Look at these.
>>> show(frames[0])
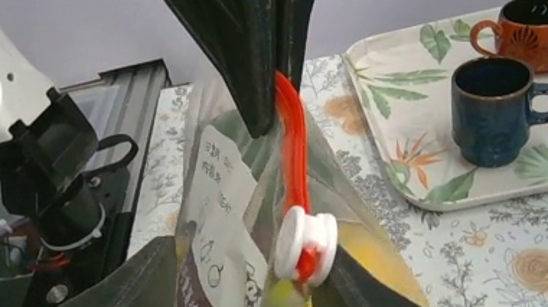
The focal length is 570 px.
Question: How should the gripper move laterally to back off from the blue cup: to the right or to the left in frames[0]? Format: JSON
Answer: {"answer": "left"}

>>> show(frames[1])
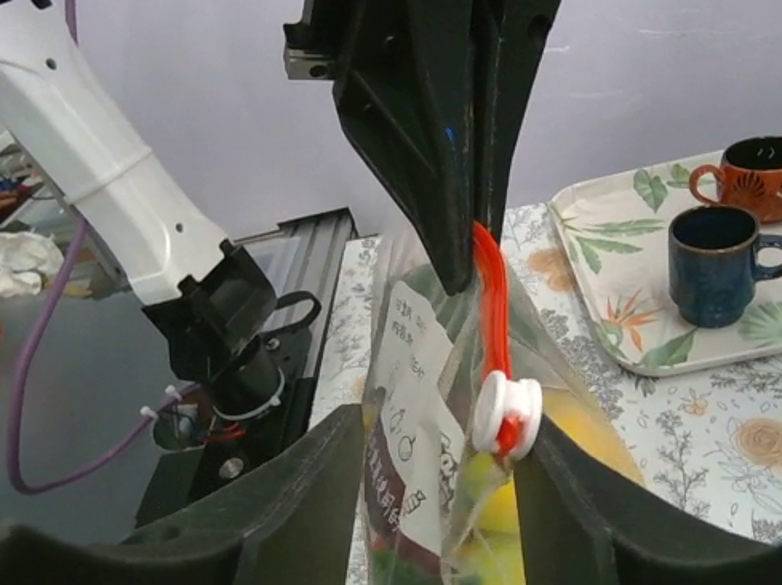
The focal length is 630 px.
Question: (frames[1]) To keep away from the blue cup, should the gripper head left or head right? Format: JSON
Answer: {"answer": "left"}

